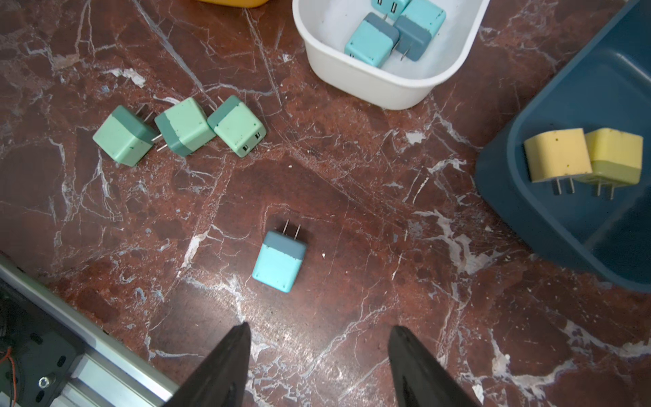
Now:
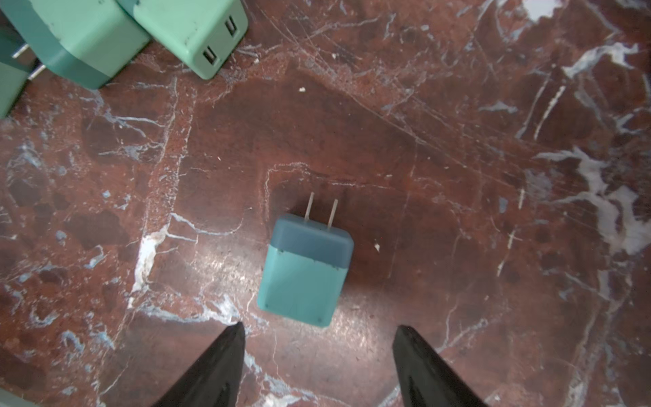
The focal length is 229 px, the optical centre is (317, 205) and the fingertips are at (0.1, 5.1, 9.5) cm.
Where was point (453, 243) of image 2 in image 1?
[366, 257]
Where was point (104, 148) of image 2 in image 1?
[181, 186]
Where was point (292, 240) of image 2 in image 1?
[274, 242]
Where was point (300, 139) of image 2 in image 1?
[286, 191]
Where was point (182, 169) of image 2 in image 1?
[221, 201]
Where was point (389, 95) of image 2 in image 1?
[335, 173]
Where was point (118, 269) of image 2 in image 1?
[175, 253]
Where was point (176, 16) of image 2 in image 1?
[233, 131]
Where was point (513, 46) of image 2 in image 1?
[401, 155]
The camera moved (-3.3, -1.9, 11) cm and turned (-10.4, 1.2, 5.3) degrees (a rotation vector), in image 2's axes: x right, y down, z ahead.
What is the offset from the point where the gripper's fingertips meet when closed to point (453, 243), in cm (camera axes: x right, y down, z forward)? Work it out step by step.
In image 1: (366, 257)
Lens distortion: small
Without the rotation = (366, 257) rotated by (10.4, -1.2, -5.3) degrees = (363, 210)
Parallax in x = 363 − 453 = -90 px
Pixels from centre = 363 − 317 = 46 px
Depth = (focal length × move right − pixels from centre × move ahead) ÷ parallax = (229 × (-3.3) − 46 × 11) ÷ (-90) = (-755.7 − 506) ÷ (-90) = -1261.7 ÷ (-90) = 14.0 cm
Right of the camera = (x − centre x) × depth ÷ focal length = (453 − 317) × 14.0 ÷ 229 = 8.3 cm
Down from the camera = (y − centre y) × depth ÷ focal length = (243 − 205) × 14.0 ÷ 229 = 2.3 cm
From the fingertips = (right, down, depth) − fingertips = (8.3, 2.3, 14.0) − (0.1, 5.1, 9.5) = (8.2, -2.8, 4.5) cm
Between the fingers? no
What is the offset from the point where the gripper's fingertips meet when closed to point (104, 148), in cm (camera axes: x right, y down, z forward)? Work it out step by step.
In image 1: (181, 186)
Lens distortion: small
Without the rotation = (181, 186) rotated by (10.4, -1.2, -5.3) degrees = (167, 156)
Parallax in x = 167 − 104 = 63 px
Pixels from centre = 167 − 317 = -150 px
Depth = (focal length × move right − pixels from centre × move ahead) ÷ parallax = (229 × (-3.3) − (-150) × 11) ÷ 63 = (-755.7 − (-1650)) ÷ 63 = 894.3 ÷ 63 = 14.2 cm
Right of the camera ≈ -13.3 cm
Down from the camera ≈ -3.3 cm
From the fingertips = (right, down, depth) − fingertips = (-13.3, -3.3, 14.2) − (0.1, 5.1, 9.5) = (-13.4, -8.4, 4.7) cm
Between the fingers? no
